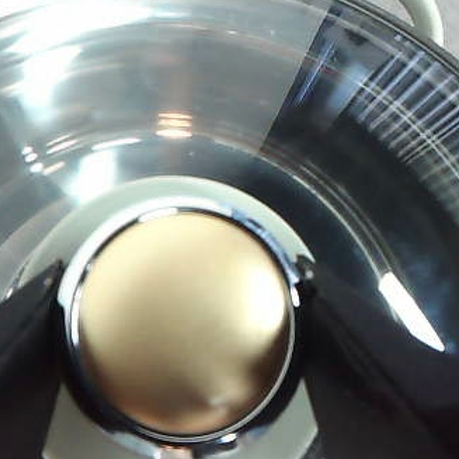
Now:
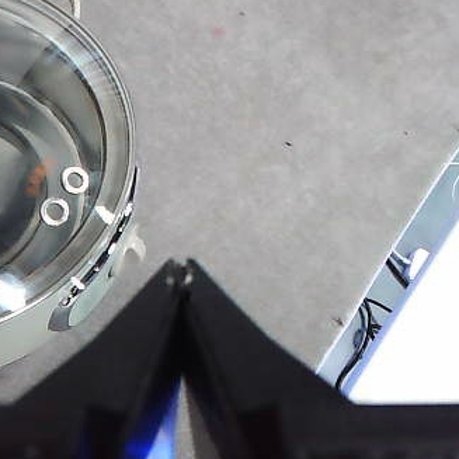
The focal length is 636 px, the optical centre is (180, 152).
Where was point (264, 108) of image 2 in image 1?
out of view
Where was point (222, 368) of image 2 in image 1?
on the gripper
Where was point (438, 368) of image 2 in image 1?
out of view
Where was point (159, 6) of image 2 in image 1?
out of view
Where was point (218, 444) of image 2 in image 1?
on the gripper
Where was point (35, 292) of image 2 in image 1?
out of view
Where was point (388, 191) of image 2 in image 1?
out of view
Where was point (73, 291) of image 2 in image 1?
out of view
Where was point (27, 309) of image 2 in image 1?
out of view
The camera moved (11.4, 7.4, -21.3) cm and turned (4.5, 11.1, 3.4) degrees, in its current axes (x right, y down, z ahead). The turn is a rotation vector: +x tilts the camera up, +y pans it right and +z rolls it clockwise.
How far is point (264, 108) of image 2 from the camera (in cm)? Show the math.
In image 1: out of view, so can't triangulate
Estimated depth ~ 59.3 cm
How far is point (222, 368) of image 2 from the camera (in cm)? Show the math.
In image 1: it moves with the camera, so can't triangulate
Estimated depth ~ 8.6 cm
